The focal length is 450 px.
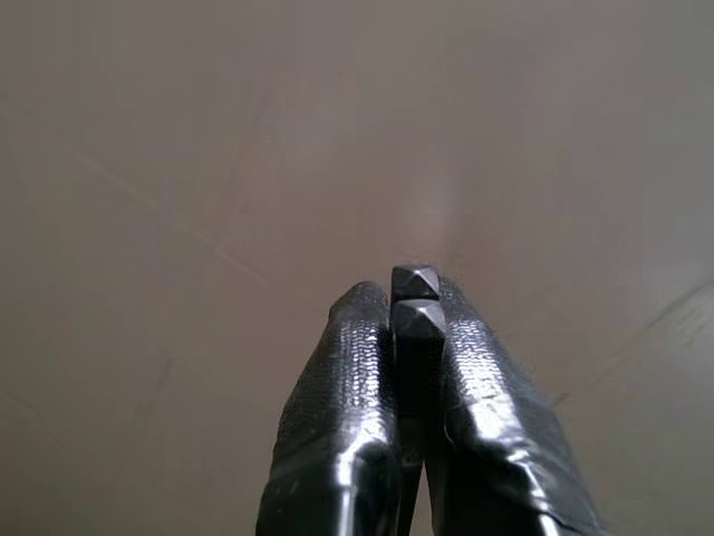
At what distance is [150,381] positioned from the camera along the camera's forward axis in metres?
0.280

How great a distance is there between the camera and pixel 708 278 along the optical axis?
17.0 cm

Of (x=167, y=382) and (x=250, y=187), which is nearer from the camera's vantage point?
(x=250, y=187)

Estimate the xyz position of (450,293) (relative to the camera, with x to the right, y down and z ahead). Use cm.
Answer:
(1.7, 0.6, 8.4)

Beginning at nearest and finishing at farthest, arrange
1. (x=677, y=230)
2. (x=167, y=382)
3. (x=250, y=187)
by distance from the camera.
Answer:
1. (x=677, y=230)
2. (x=250, y=187)
3. (x=167, y=382)

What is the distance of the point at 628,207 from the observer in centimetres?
16.5

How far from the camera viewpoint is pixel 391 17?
0.508 feet

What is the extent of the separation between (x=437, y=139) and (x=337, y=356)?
124mm

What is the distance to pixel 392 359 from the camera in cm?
7.0

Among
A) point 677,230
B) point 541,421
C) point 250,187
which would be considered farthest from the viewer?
point 250,187

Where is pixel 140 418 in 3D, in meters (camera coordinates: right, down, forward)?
(-0.145, 0.104, 0.300)

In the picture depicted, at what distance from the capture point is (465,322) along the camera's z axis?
2.89 inches

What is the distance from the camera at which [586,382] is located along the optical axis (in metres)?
0.204

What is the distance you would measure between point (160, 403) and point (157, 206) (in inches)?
5.52

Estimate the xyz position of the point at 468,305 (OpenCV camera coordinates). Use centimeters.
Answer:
(2.0, 0.8, 8.0)

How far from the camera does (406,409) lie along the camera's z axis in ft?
0.232

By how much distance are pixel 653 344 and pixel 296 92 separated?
179 millimetres

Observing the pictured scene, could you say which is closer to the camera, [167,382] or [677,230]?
[677,230]

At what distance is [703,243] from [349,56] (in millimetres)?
146

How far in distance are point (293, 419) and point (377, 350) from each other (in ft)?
0.052

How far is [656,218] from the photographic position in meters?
0.164
